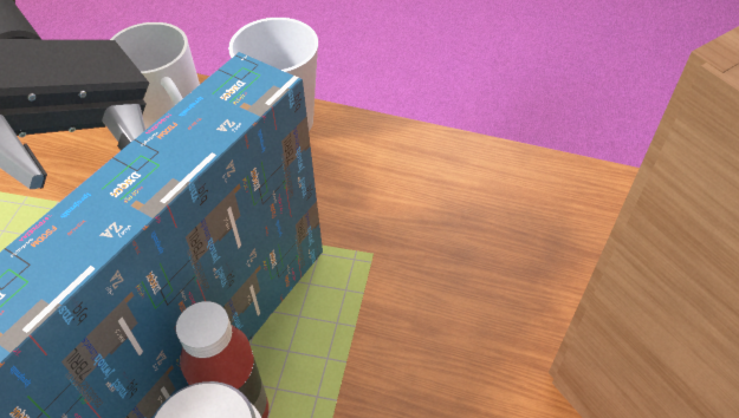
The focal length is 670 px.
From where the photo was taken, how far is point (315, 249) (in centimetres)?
56.7

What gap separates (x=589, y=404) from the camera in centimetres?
47.4

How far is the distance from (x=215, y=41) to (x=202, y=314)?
1582mm

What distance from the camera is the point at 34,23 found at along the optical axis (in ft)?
6.286

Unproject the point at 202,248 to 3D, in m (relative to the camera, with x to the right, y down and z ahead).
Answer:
(-0.103, 0.024, 0.415)

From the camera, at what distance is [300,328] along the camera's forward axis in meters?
0.539

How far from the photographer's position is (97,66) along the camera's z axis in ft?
1.565

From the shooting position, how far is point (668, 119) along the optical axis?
299 mm

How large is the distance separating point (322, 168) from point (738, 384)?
1.339 feet

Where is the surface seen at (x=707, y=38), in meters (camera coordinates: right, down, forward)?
(0.941, -0.476, 1.841)

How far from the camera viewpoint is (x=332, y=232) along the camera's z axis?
599 mm

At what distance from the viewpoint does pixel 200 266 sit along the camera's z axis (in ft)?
1.383

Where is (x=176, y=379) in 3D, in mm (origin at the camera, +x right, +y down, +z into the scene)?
(-130, 115, 458)

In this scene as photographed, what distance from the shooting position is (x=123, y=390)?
40.7cm
